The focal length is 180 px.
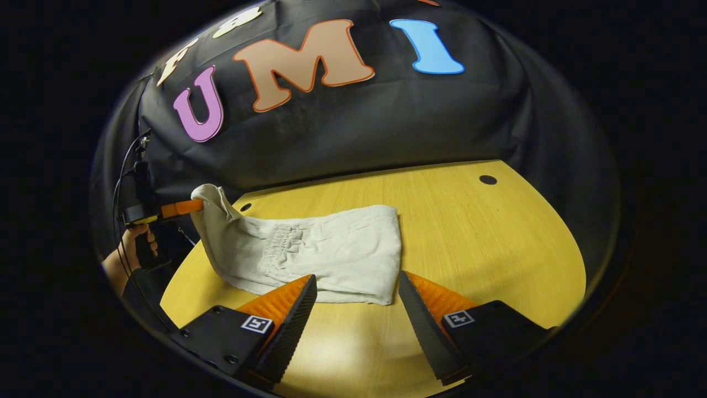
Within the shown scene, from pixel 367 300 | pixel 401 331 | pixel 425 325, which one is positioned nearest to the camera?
pixel 425 325

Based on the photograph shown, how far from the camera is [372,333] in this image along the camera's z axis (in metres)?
0.186

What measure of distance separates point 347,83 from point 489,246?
1.783ft

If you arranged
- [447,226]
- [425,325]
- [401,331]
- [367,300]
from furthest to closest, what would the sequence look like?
[447,226], [367,300], [401,331], [425,325]

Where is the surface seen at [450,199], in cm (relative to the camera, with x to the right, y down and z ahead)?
(22.7, -1.1, 37.5)

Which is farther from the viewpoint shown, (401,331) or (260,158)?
(260,158)

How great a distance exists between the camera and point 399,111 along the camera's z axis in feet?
1.365

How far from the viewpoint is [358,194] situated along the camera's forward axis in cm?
49.3

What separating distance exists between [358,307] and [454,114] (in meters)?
0.569

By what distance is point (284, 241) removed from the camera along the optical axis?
33.9 centimetres

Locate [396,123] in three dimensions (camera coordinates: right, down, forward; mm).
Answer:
(119, -253, 439)

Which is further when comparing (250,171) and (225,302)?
(250,171)

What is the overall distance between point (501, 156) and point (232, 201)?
1.119 meters

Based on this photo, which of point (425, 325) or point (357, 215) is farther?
point (357, 215)

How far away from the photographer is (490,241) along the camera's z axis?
24.9cm

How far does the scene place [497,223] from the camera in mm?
272

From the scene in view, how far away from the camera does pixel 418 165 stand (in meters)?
0.533

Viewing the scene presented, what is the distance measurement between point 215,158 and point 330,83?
1.647ft

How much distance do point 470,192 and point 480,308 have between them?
0.390 meters

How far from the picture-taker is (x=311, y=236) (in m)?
0.359

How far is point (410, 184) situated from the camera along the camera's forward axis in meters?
0.467

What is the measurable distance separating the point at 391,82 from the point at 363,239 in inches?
17.95

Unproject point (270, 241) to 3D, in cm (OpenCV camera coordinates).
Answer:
(-17.7, 9.2, 33.7)
